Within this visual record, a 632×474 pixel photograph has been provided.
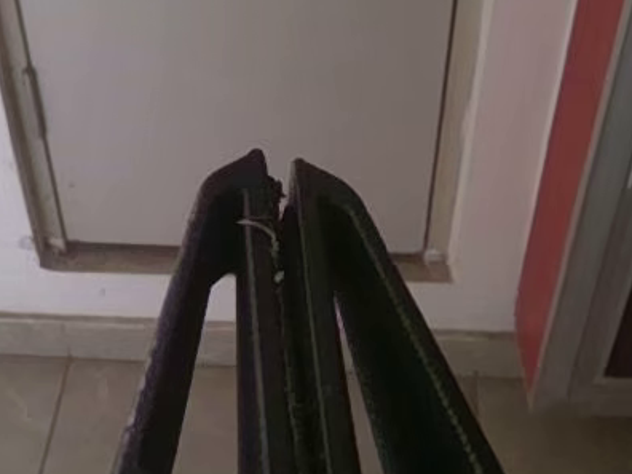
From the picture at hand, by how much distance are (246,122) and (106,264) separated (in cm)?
31.4

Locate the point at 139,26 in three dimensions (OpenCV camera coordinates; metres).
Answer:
(-0.209, -0.251, 1.212)

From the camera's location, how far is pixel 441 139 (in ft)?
4.32

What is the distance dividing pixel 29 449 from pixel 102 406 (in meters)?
0.12

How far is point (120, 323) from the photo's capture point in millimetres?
1522

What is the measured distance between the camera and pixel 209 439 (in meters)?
1.47

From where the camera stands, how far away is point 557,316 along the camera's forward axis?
120.8cm

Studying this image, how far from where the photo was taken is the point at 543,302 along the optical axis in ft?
4.13

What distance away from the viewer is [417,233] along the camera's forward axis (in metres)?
1.43

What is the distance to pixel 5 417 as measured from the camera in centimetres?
148.0

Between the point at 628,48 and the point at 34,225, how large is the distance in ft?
2.64

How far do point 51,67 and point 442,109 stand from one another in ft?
1.57

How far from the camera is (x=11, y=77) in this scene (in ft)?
4.12

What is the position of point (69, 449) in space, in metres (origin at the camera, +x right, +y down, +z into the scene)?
(-0.350, 0.300, 1.447)

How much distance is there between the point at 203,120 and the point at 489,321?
1.644 ft

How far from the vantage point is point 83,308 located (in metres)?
1.51

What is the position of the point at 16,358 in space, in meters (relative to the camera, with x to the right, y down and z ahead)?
(-0.460, 0.185, 1.559)
